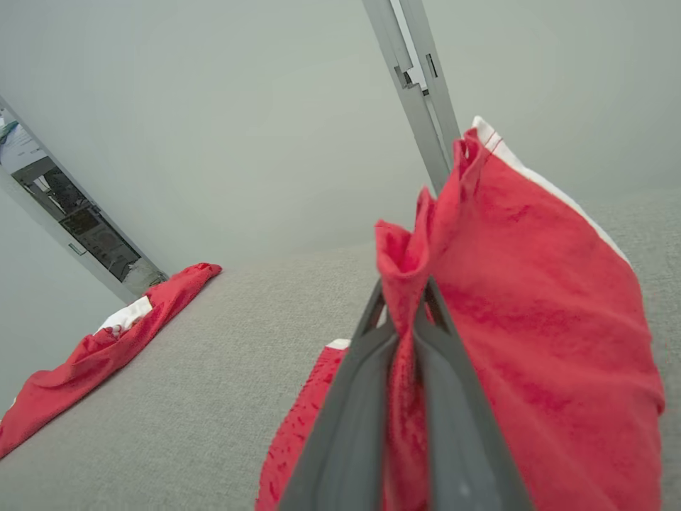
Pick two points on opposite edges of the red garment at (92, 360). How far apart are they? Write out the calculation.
Actual size ≈ 5.0 cm
Opposite edges: (79, 343), (106, 378)
Size in pixels = sqrt((106 - 79)^2 + (378 - 343)^2) = 44 px
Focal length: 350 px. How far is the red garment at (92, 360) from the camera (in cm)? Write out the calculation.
Distance = focal length * actual size / size in pixels = 350 * 5.0 / 44 = 39.8 cm
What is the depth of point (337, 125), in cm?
64.5
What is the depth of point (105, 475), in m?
0.278
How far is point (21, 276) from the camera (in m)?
0.706
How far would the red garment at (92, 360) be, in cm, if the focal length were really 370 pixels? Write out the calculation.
Distance = focal length * actual size / size in pixels = 370 * 5.0 / 44 = 42.0 cm
